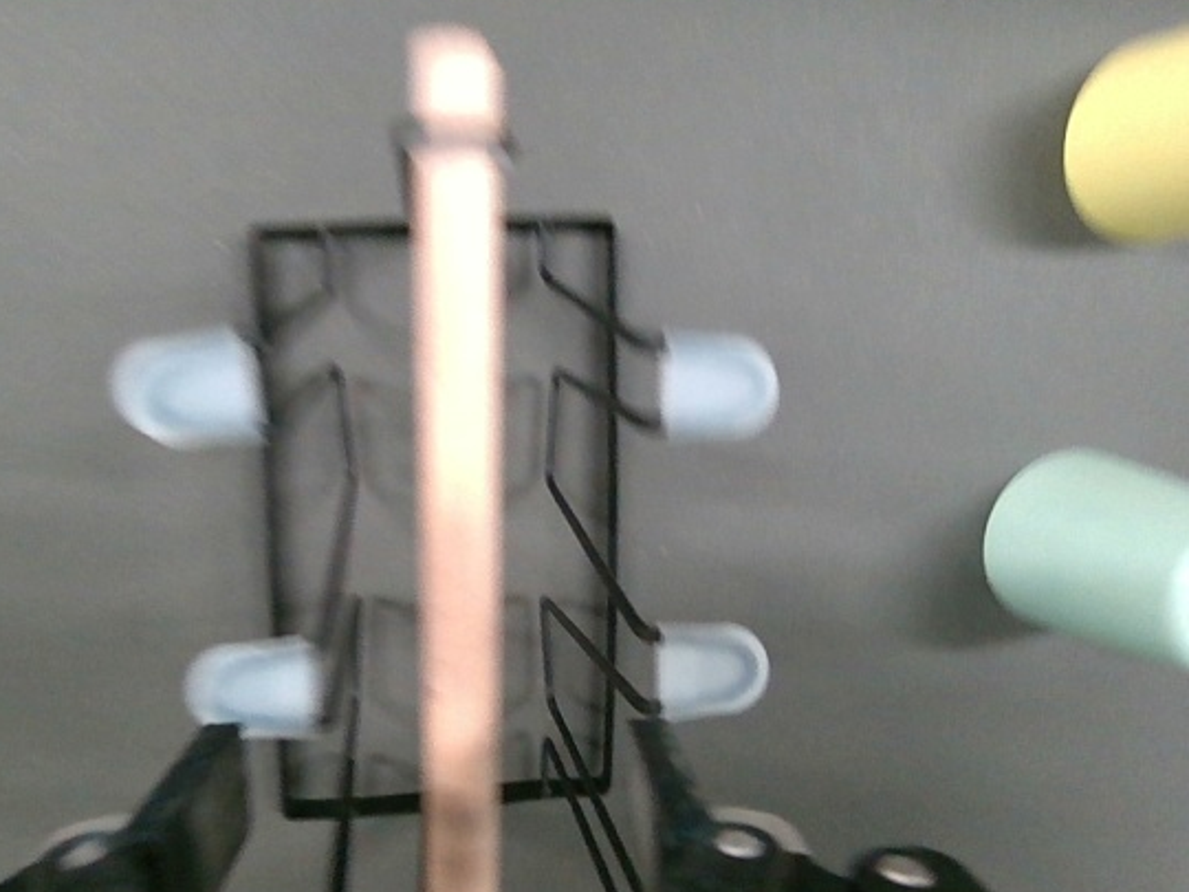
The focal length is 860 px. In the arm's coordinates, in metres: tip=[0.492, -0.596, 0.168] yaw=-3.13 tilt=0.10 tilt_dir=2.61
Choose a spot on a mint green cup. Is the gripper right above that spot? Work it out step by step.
Mint green cup: at (1088, 527)
Spot straight below the gripper: (437, 780)
Offset right in the image ~ 0.232 m
Offset up in the image ~ 0.018 m
Image right, in the arm's axes = (cos(yaw), sin(yaw)) = (cos(-3.13), sin(-3.13)) = (-1.000, -0.012)
Image up, in the arm's axes = (-sin(yaw), cos(yaw)) = (0.012, -1.000)
Move = offset right * image right + offset up * image up = 0.232 * (-1.000, -0.012) + 0.018 * (0.012, -1.000) = (-0.232, -0.021) m
Goal = tip + move = (0.492, -0.596) + (-0.232, -0.021) = (0.260, -0.617) m
Length of the move = sqrt((-0.232)**2 + (-0.021)**2) = 0.233 m
Lined up (within 0.02 m)? 0.233 >= 0.02, so no
